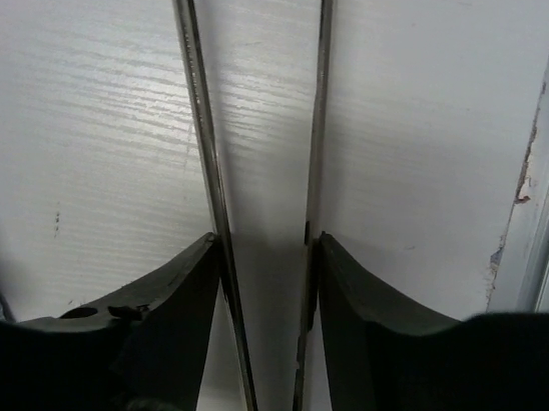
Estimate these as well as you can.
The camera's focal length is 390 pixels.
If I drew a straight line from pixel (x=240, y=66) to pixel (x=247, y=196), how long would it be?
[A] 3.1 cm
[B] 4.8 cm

B

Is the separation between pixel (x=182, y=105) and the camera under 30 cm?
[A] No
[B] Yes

B

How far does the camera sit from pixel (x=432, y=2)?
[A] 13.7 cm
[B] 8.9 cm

A

